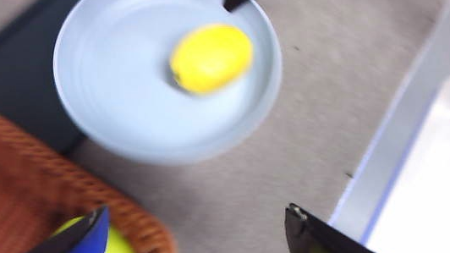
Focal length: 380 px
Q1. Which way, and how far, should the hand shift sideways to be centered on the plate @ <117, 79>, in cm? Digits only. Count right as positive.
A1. -8.1

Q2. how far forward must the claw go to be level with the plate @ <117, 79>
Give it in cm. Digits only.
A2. 26.4

